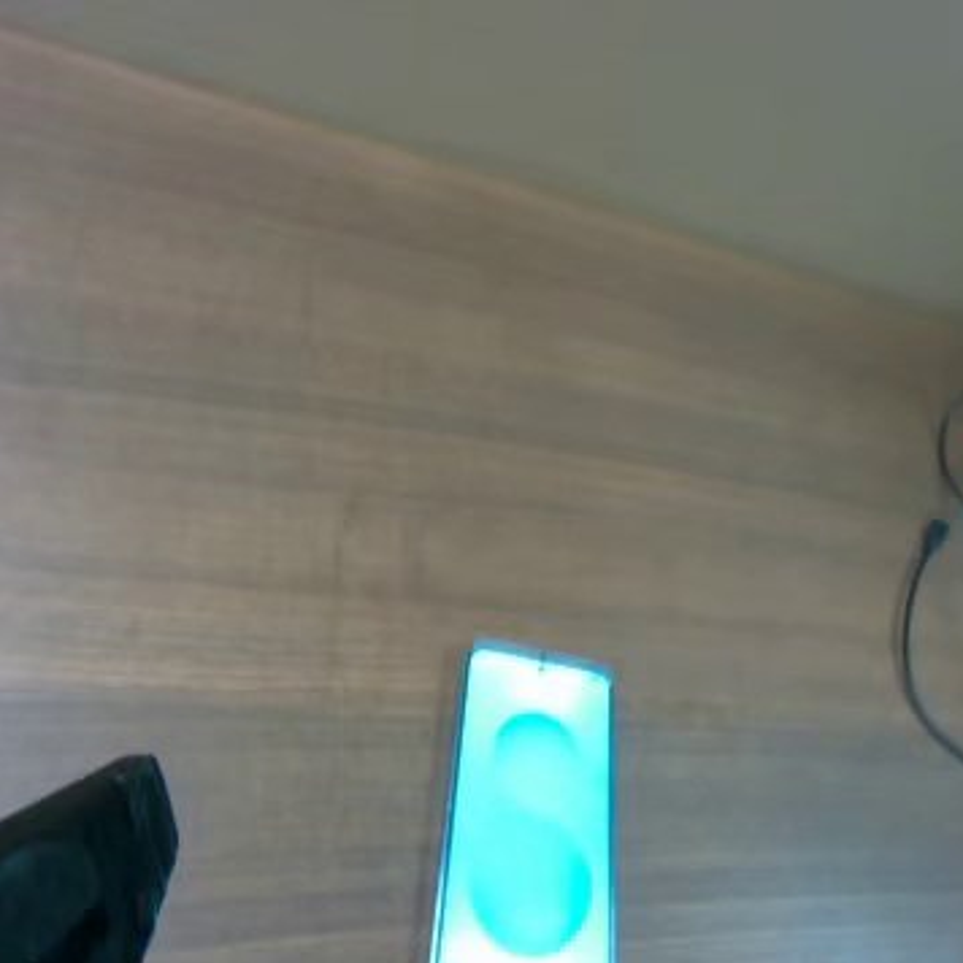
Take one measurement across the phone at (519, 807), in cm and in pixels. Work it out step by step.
Physical size: about 6.8 cm
Edges: (450, 807), (612, 807)
Size in the image = 612 - 450 = 162 px
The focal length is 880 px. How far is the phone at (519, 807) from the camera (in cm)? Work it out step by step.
Distance = focal length * physical size / size in the image = 880 * 6.8 / 162 = 36.9 cm
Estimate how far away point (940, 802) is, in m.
0.45
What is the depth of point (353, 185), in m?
0.53
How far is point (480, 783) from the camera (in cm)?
34.8
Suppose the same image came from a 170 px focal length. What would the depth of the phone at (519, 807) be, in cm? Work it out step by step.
Distance = focal length * physical size / size in the image = 170 * 6.8 / 162 = 7.1 cm
